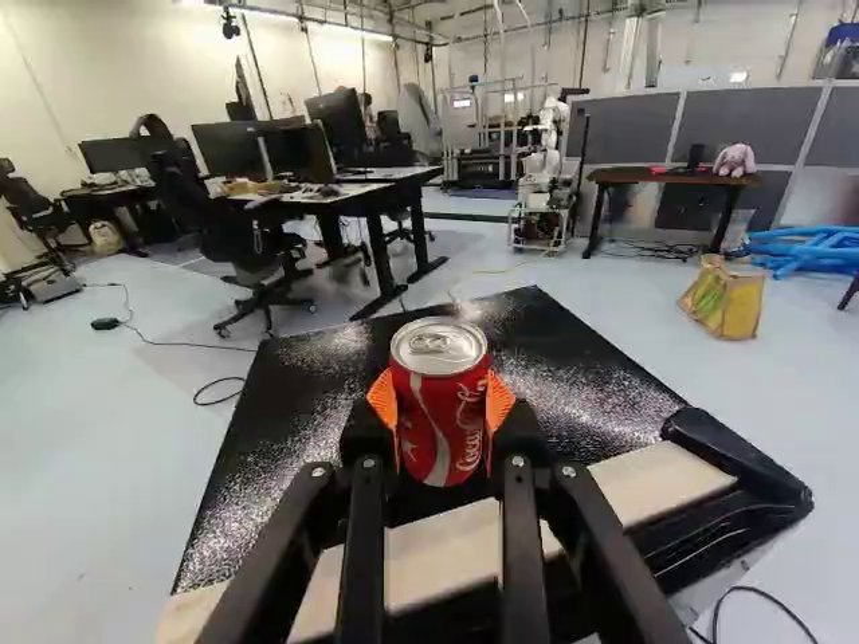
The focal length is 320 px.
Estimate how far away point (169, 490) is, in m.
1.143
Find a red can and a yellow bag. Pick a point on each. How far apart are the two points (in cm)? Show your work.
Red can: at (439, 361), depth ≈ 17.0 cm
Yellow bag: at (722, 301), depth ≈ 166.7 cm
Offset across the image ≈ 149.1 cm
Depth offset = 166.7 - 17.0 = 149.7 cm
Total distance = √(offset across the image² + depth offset²) = √(149.1² + 149.7²) = 211.3 cm
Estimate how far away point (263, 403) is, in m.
0.382
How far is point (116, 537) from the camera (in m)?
1.007
